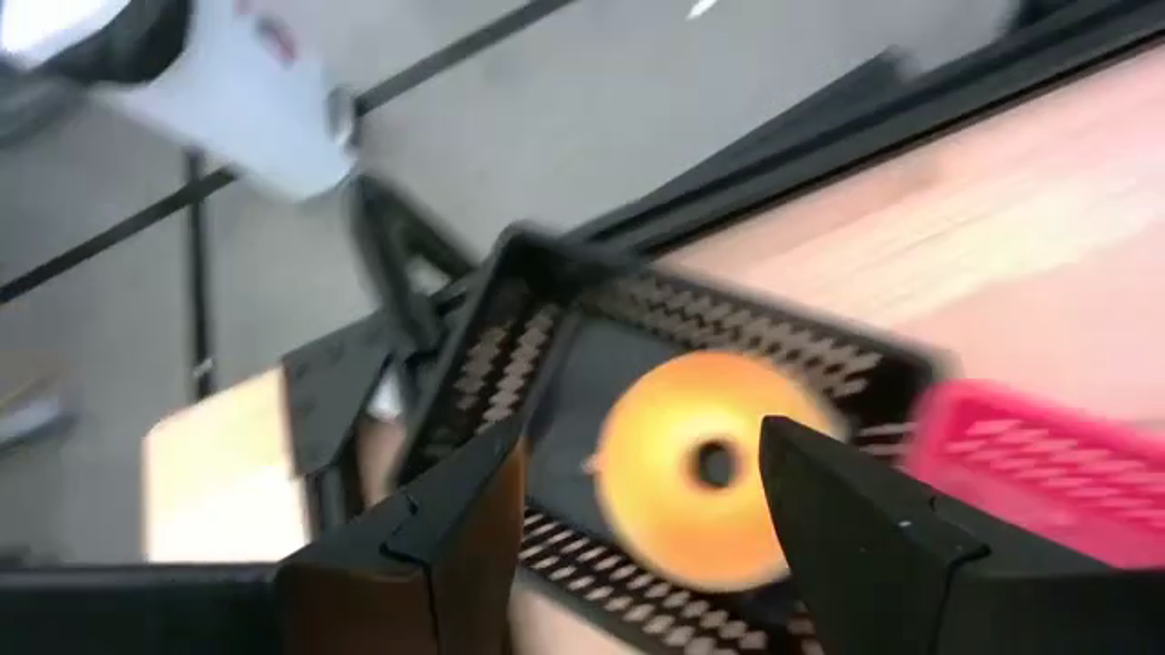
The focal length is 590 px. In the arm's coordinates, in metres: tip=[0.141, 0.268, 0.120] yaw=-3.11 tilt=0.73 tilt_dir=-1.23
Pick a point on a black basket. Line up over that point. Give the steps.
Black basket: pixel (579, 315)
Going straight down, the gripper lands at: (696, 483)
Gap right in the picture: about -0.049 m
Gap up in the picture: about 0.076 m
Picture right, in the arm's axes = (cos(yaw), sin(yaw)) = (cos(-3.11), sin(-3.11)) = (-1.000, -0.032)
Picture up, in the arm's axes = (-sin(yaw), cos(yaw)) = (0.032, -1.000)
Move = gap right * picture right + gap up * picture up = -0.049 * (-1.000, -0.032) + 0.076 * (0.032, -1.000) = (0.051, -0.074) m
Target = tip + move = (0.141, 0.268) + (0.051, -0.074) = (0.192, 0.194) m
Length of the move = sqrt(0.051^2 + (-0.074)^2) = 0.090 m
Already lined up (within 0.02 m)? 0.090 >= 0.02, so no
